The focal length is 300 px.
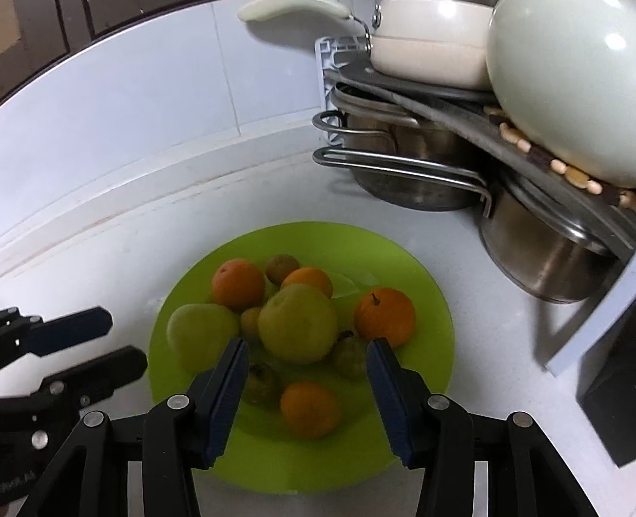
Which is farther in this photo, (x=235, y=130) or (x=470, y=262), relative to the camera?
(x=235, y=130)

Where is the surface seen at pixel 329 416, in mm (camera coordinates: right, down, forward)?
(7, 87, 150)

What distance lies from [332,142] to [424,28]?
23.5 cm

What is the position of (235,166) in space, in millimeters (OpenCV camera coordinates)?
(-117, -131, 401)

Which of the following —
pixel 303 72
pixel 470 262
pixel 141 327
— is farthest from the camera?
pixel 303 72

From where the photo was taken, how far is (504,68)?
0.410 feet

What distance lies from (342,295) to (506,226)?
0.500ft

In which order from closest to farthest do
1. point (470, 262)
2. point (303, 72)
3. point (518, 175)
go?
point (518, 175)
point (470, 262)
point (303, 72)

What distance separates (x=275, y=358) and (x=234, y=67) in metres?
0.350

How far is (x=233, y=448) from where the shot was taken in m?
0.148

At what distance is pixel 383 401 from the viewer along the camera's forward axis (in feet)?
0.300

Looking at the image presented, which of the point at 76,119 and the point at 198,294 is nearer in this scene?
the point at 198,294

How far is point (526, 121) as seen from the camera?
13.3 cm

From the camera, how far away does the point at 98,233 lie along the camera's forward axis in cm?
34.5

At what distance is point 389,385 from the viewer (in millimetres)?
88

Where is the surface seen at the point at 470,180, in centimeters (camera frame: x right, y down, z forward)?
(13.7, -7.0, 24.0)

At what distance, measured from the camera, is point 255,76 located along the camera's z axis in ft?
1.121

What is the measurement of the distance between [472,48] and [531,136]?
110mm

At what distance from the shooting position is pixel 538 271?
0.664ft

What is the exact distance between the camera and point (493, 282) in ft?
0.773

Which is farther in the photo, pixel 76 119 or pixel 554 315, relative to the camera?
pixel 76 119

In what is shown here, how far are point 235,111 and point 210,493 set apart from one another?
1.377 ft

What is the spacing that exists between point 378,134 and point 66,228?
45.4 cm
